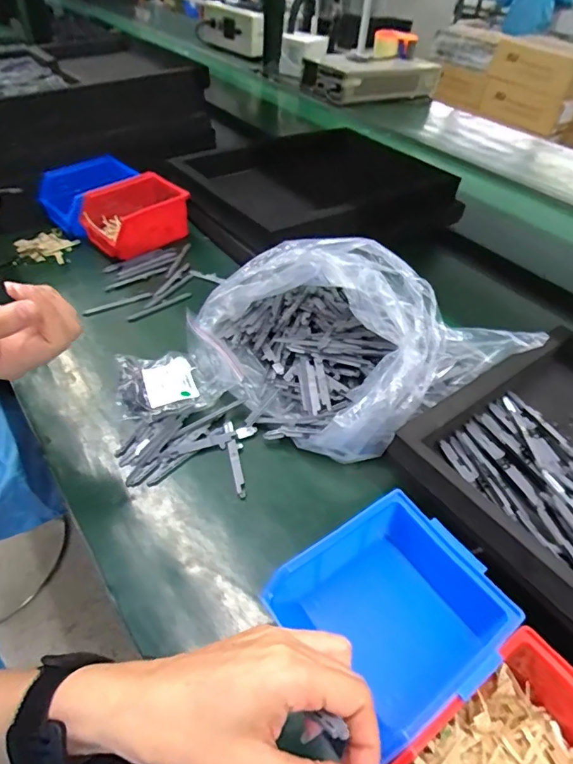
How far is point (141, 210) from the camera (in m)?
0.686
